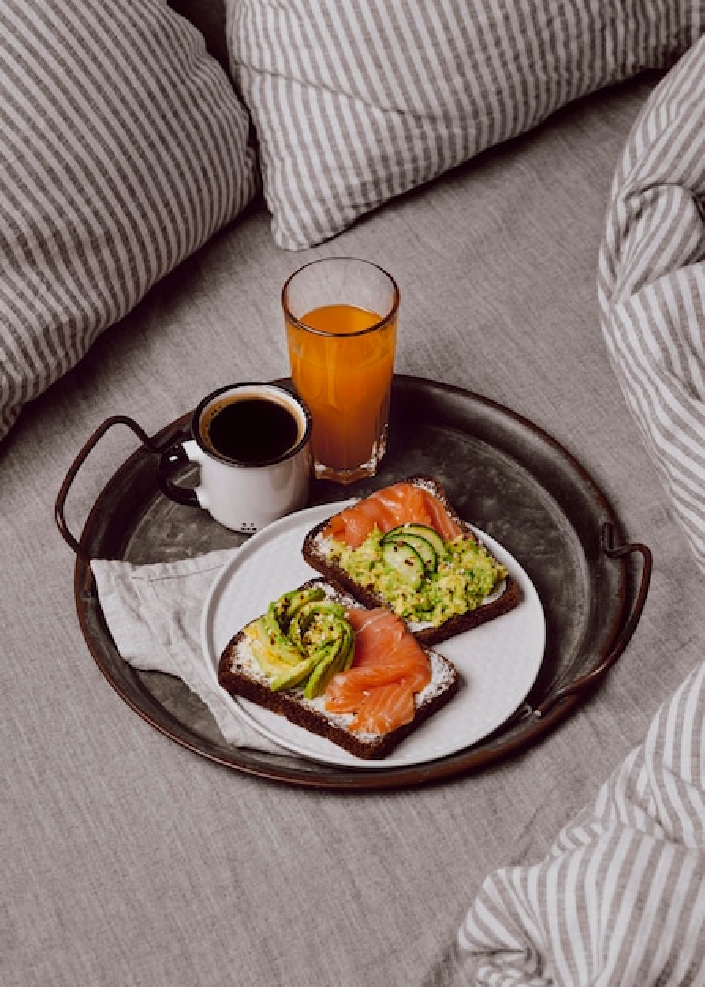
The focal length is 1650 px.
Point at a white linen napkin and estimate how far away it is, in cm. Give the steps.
Location: (171, 628)
Endpoints: (120, 560), (256, 749)
Size in pixels = sqrt((256 - 120)^2 + (749 - 560)^2) = 233 px
Physical size ≈ 14.8 cm
Distance from the camera = focal length * physical size / size in pixels = 1650 * 14.8 / 233 = 104.8 cm
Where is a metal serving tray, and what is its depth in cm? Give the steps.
Location: (478, 489)
Endpoints: (76, 588), (649, 551)
Size in pixels = sqrt((649 - 76)^2 + (588 - 551)^2) = 574 px
Physical size ≈ 38.5 cm
Distance from the camera = focal length * physical size / size in pixels = 1650 * 38.5 / 574 = 110.7 cm
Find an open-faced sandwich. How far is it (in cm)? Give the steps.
Location: (338, 670)
Endpoints: (234, 639), (445, 702)
Size in pixels = sqrt((445 - 234)^2 + (702 - 639)^2) = 220 px
Physical size ≈ 13.3 cm
Distance from the camera = focal length * physical size / size in pixels = 1650 * 13.3 / 220 = 99.8 cm
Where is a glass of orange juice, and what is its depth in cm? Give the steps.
Location: (343, 360)
Endpoints: (338, 257), (350, 481)
Size in pixels = sqrt((350 - 338)^2 + (481 - 257)^2) = 224 px
Physical size ≈ 15.2 cm
Distance from the camera = focal length * physical size / size in pixels = 1650 * 15.2 / 224 = 112.0 cm
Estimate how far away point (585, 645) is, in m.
1.050
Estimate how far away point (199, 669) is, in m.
1.035
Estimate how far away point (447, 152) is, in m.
1.284
